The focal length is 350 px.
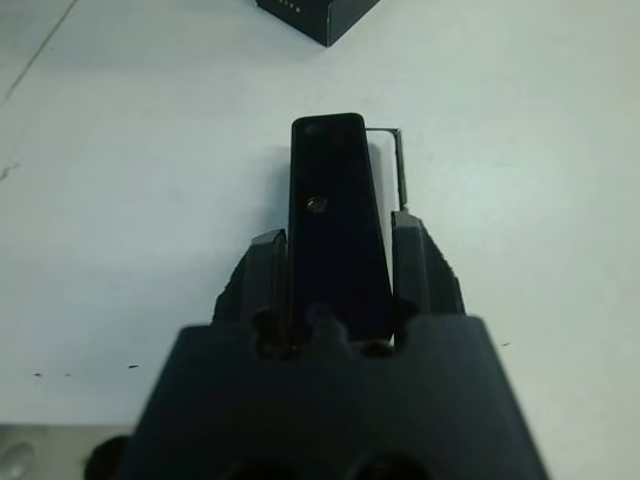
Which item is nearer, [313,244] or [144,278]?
[313,244]

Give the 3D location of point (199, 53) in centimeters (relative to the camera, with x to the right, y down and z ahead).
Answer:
(-6.5, -10.1, 19.4)

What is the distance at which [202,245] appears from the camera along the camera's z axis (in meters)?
0.158

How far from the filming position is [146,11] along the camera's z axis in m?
0.205

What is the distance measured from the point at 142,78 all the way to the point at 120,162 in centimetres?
5.1

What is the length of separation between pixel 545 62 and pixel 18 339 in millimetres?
294

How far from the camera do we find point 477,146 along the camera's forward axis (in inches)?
6.94

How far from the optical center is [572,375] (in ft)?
0.456

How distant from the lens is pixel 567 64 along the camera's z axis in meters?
0.195

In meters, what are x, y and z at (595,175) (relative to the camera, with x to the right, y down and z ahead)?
(0.141, -0.033, 0.170)

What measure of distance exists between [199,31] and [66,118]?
84 millimetres

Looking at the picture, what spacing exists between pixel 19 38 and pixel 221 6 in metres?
0.114

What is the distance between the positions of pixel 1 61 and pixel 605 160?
327 mm

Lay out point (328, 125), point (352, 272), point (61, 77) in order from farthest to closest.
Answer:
1. point (61, 77)
2. point (328, 125)
3. point (352, 272)

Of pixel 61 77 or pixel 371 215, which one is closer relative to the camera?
pixel 371 215

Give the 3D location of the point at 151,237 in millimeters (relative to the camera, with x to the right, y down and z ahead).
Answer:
(-75, -1, 160)

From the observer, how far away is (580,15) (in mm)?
208

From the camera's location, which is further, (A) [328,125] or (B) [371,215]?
(A) [328,125]

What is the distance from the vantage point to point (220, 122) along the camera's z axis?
18.0cm

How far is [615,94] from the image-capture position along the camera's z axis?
18.8 centimetres

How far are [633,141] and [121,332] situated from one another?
0.878 ft

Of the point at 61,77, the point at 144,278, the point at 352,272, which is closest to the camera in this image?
the point at 352,272

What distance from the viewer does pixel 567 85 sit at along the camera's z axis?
0.190 m
